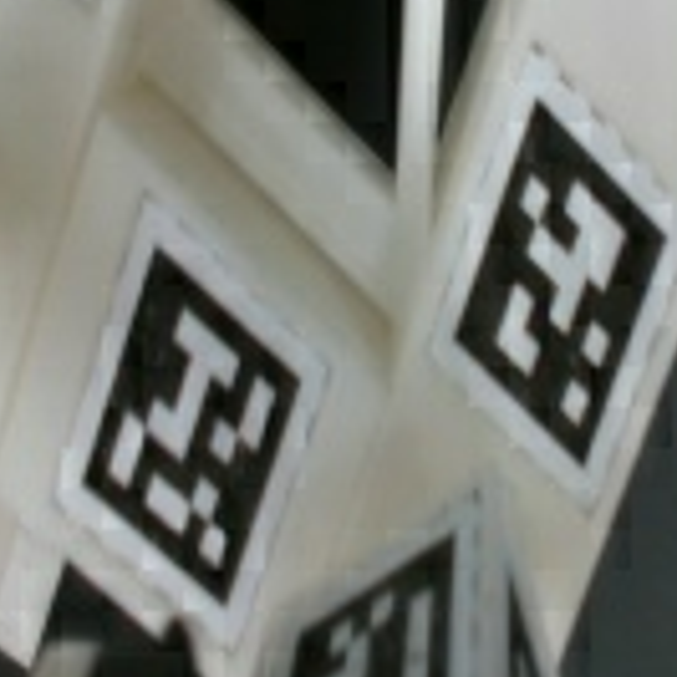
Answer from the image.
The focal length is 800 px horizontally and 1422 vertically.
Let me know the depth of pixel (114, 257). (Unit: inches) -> 4.1 inches.
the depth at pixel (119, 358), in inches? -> 4.1 inches.
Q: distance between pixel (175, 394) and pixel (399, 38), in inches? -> 4.0 inches.
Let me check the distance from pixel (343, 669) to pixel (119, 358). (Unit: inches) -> 1.5 inches.
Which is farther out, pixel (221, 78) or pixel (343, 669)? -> Pixel (221, 78).
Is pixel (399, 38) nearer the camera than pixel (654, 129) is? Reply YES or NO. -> NO.
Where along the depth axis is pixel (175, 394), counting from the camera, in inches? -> 4.2 inches.
